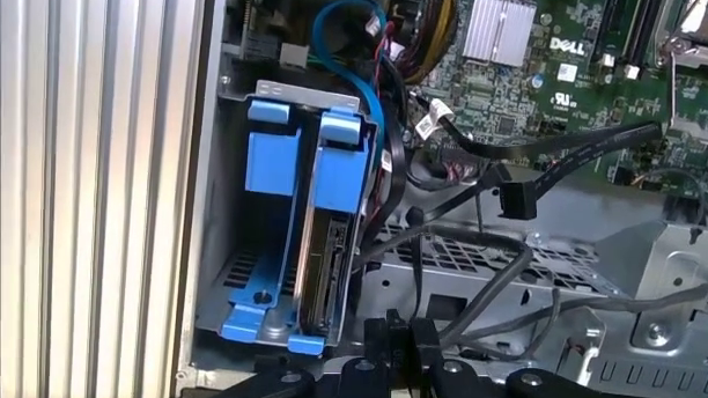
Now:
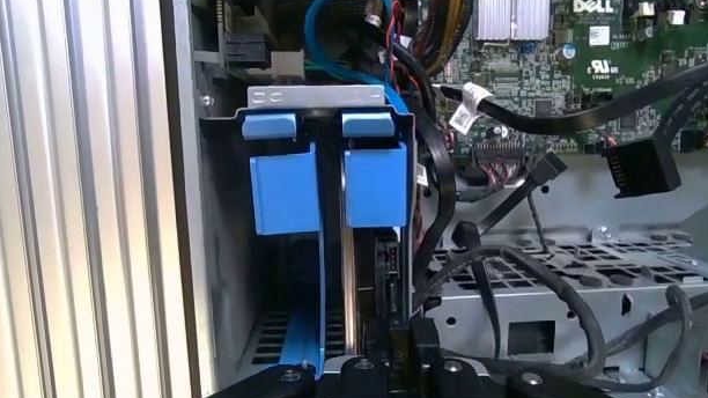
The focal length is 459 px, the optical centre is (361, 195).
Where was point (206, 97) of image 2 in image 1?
[225, 77]
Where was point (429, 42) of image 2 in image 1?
[413, 57]
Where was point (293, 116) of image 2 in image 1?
[287, 107]
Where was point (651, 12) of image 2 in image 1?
[611, 63]
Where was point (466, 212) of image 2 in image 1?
[427, 198]
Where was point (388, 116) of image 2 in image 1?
[357, 123]
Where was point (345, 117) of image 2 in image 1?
[323, 120]
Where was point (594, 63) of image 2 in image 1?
[557, 95]
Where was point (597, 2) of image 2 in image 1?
[571, 44]
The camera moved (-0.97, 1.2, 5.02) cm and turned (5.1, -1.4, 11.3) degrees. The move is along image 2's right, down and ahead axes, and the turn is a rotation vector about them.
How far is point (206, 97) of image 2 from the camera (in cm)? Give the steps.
In image 1: (225, 77)
Lens distortion: small
Without the rotation = (225, 77) rotated by (-5.1, 1.4, -11.3) degrees = (223, 147)
Disparity in y = 147 - 97 = 50 px
Pixels from centre = 147 - 195 = -48 px
Depth = (focal length * move down - pixels from centre * move ahead) / disparity = (459 * 1.2 - (-48) * 5.02) / 50 = (550.8 - (-240.96)) / 50 = 791.76 / 50 = 15.8 cm
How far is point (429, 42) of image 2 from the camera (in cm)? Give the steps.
In image 1: (413, 57)
Lens distortion: small
Without the rotation = (413, 57) rotated by (-5.1, 1.4, -11.3) degrees = (399, 92)
Disparity in y = 92 - 42 = 50 px
Pixels from centre = 92 - 195 = -103 px
Depth = (focal length * move down - pixels from centre * move ahead) / disparity = (459 * 1.2 - (-103) * 5.02) / 50 = (550.8 - (-517.06)) / 50 = 1067.86 / 50 = 21.4 cm
